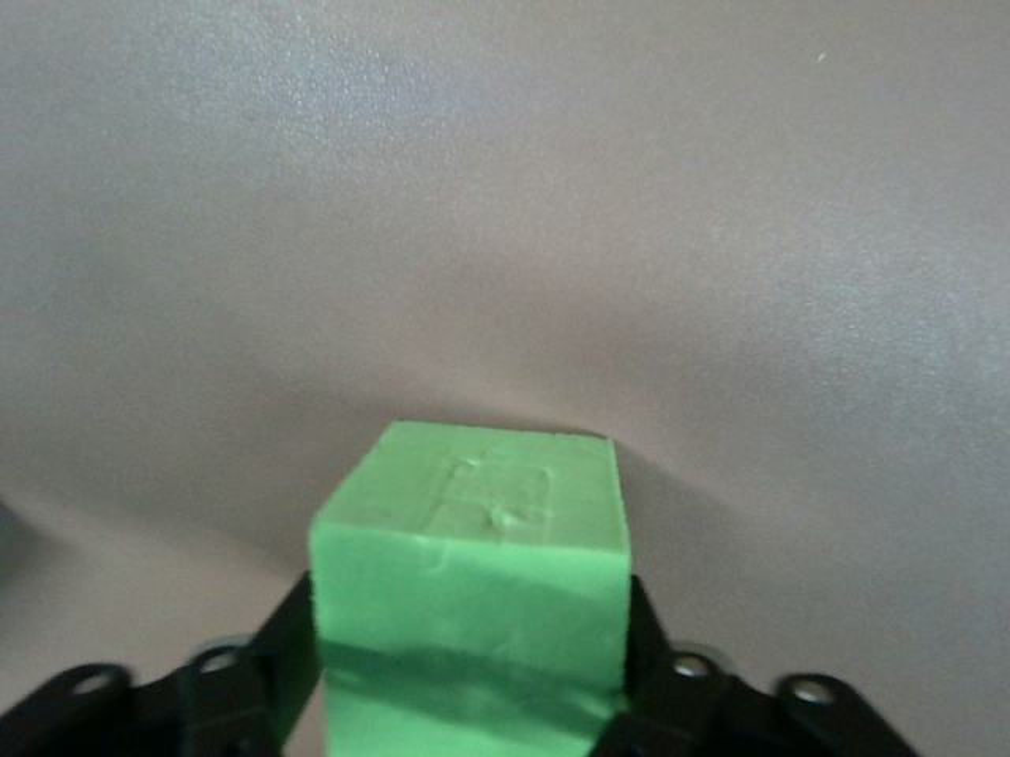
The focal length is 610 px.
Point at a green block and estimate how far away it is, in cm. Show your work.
Location: (471, 555)
Edges: (314, 589), (628, 589)
Apparent size = 628 - 314 = 314 px
Real size ~ 5.7 cm
Depth = focal length * real size / apparent size = 610 * 5.7 / 314 = 11.1 cm
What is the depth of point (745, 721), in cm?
10.3
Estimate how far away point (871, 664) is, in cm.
17.5
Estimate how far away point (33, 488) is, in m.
0.185
